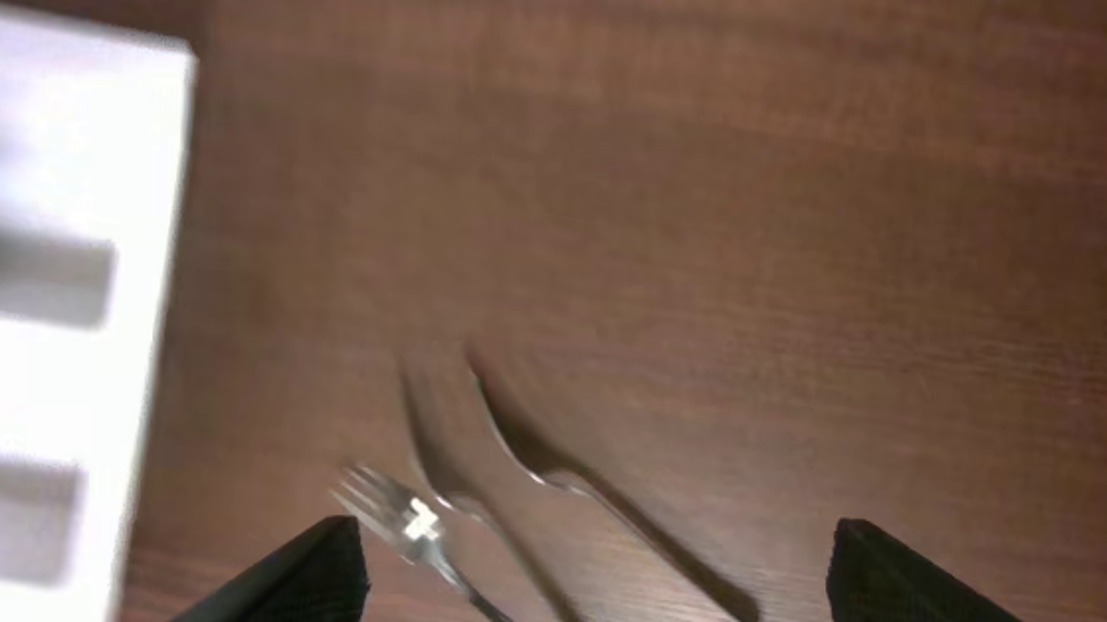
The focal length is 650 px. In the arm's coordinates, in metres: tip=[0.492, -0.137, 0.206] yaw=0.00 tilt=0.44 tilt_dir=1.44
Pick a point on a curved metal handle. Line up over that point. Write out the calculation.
Curved metal handle: pixel (480, 603)
Where the gripper would land: (564, 390)
Error right in the image ≈ -0.039 m
Error up in the image ≈ -0.103 m
Image right, in the arm's axes = (cos(yaw), sin(yaw)) = (cos(0.00), sin(0.00)) = (1.000, 0.000)
Image up, in the arm's axes = (-sin(yaw), cos(yaw)) = (0.000, 1.000)
Move = error right · image right + error up · image up = -0.039 · (1.000, 0.000) + (-0.103) · (0.000, 1.000) = (-0.039, -0.103) m
Goal = tip + move = (0.492, -0.137) + (-0.039, -0.103) = (0.453, -0.240) m
Distance to move = √((-0.039)² + (-0.103)²) = 0.110 m
Already lined up (within 0.02 m)? 0.110 ≥ 0.02, so no
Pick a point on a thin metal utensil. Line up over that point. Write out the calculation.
Thin metal utensil: pixel (391, 512)
Where the gripper would land: (564, 390)
Error right in the image ≈ -0.082 m
Error up in the image ≈ -0.059 m
Image right, in the arm's axes = (cos(yaw), sin(yaw)) = (cos(0.00), sin(0.00)) = (1.000, 0.000)
Image up, in the arm's axes = (-sin(yaw), cos(yaw)) = (0.000, 1.000)
Move = error right · image right + error up · image up = -0.082 · (1.000, 0.000) + (-0.059) · (0.000, 1.000) = (-0.082, -0.059) m
Goal = tip + move = (0.492, -0.137) + (-0.082, -0.059) = (0.410, -0.196) m
Distance to move = √((-0.082)² + (-0.059)²) = 0.101 m
Already lined up (within 0.02 m)? 0.101 ≥ 0.02, so no
